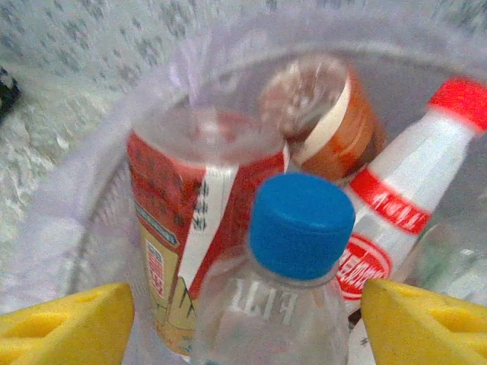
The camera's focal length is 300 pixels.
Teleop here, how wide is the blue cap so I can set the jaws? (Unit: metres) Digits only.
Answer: 0.027
